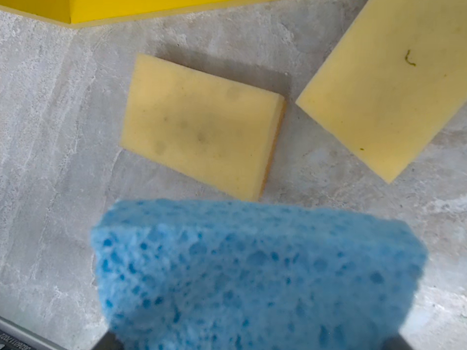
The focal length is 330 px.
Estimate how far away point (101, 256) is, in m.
0.074
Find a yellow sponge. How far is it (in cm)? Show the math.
Location: (202, 122)
Edges: (184, 174), (214, 76)
Size in the image = sqrt((214 - 184)^2 + (174 - 76)^2) = 102 px
Real size ≈ 6.8 cm
Depth = focal length * real size / size in the image = 330 * 6.8 / 102 = 22.0 cm
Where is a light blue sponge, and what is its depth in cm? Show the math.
Location: (254, 298)
Edges: (105, 316), (403, 319)
Size in the image = sqrt((403 - 105)^2 + (319 - 316)^2) = 298 px
Real size ≈ 6.9 cm
Depth = focal length * real size / size in the image = 330 * 6.9 / 298 = 7.6 cm
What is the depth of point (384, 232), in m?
0.076
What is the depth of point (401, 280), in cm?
7.3
